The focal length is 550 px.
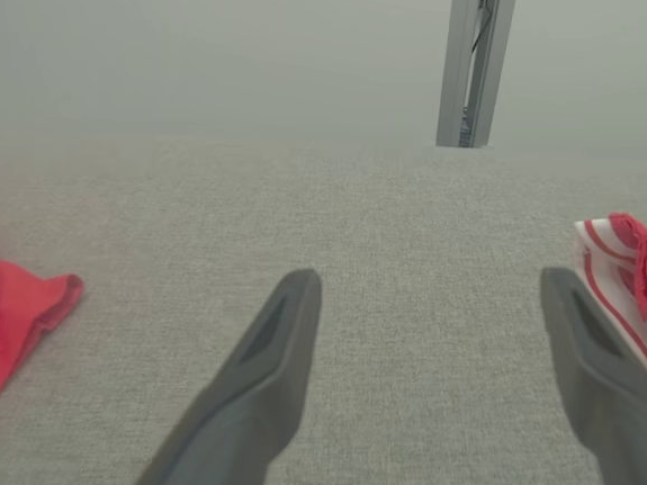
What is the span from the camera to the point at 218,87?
0.686 metres

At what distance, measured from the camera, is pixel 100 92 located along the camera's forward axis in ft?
2.313

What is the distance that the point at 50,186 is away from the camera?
1.146ft

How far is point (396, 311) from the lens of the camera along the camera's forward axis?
24.2cm

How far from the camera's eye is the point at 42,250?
29.1 centimetres

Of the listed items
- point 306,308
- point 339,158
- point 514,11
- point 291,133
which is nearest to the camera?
point 306,308

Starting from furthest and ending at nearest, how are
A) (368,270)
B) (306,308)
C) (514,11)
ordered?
(514,11) > (368,270) > (306,308)

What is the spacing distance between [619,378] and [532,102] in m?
0.666

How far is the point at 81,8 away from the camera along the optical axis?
651 millimetres

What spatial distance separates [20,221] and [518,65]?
0.548m

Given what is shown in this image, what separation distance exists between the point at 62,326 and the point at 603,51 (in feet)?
2.078

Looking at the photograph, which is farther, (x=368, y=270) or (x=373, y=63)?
(x=373, y=63)

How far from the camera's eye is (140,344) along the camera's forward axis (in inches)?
9.17

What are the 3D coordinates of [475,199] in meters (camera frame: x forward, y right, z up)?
(0.327, 0.092, 0.026)

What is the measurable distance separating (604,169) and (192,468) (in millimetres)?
384

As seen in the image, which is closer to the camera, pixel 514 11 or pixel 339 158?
pixel 339 158

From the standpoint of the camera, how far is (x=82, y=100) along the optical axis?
2.337 feet

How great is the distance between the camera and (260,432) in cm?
7.9

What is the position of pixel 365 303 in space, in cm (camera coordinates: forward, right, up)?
(24.7, 1.9, -2.7)

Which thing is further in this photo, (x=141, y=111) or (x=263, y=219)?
(x=141, y=111)

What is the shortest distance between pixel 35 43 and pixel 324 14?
1.055ft

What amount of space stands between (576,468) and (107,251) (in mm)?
228

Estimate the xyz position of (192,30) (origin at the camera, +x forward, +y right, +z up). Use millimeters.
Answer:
(652, -141, 234)
